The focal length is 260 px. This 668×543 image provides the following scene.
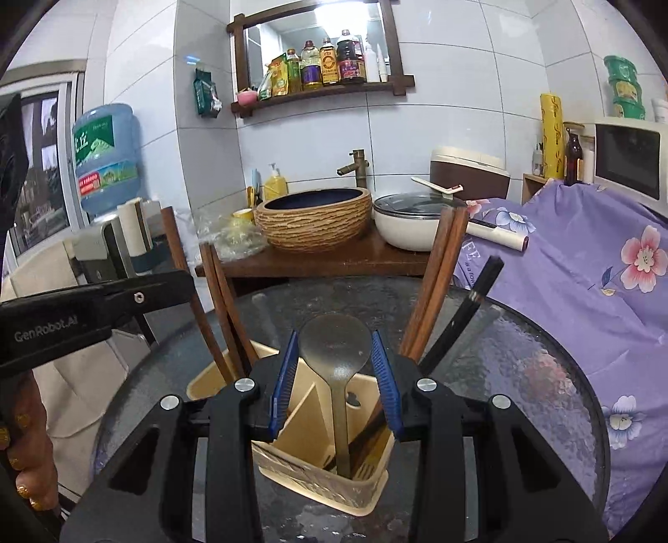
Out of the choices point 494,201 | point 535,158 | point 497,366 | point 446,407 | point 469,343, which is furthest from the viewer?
point 535,158

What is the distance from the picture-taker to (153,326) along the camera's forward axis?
2.478ft

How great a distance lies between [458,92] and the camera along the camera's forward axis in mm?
776

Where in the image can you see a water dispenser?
[103,158]

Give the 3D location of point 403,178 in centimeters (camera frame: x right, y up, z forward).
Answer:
(29.2, 37.9, 99.3)

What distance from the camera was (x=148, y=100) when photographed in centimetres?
59.9

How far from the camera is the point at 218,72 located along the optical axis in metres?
0.782

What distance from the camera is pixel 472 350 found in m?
0.348

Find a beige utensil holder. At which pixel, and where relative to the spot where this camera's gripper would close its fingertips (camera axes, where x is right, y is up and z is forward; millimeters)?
(317,470), offset (-9, -64, -30)

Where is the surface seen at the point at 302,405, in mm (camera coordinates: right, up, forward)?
(-23, -98, 165)

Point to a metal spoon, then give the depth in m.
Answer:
[335, 347], 0.122 m

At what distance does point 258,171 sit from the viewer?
3.539 feet

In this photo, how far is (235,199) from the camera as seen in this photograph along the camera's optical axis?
3.424ft

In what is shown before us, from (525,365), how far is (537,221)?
1.741 ft

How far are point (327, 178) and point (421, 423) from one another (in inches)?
42.50

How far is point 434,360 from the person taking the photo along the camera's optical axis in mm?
121

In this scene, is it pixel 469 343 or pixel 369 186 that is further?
pixel 369 186

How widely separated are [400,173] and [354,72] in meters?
0.455

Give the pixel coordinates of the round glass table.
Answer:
[522,376]

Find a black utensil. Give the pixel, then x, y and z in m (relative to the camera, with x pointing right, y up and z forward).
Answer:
[467,308], at (0.064, -0.019, 0.111)

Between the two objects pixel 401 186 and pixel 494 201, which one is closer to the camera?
pixel 494 201

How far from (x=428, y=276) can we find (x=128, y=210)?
0.813m
